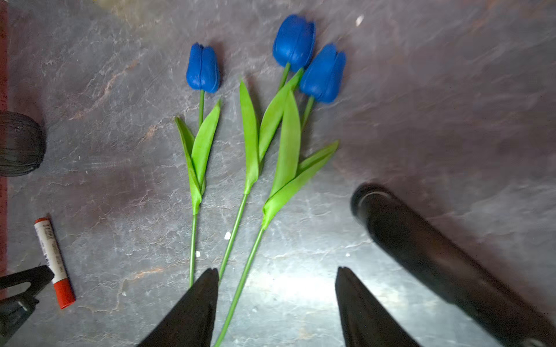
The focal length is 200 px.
closer to TCP (the red-capped marker at pixel <43, 227>/the stem at pixel <261, 232>) = the stem
the blue tulip at pixel <203, 73> lateral offset from jaws = left 7.4 cm
the blue tulip at pixel <203, 73> forward distance from tips along the approach axis = 15.8 cm
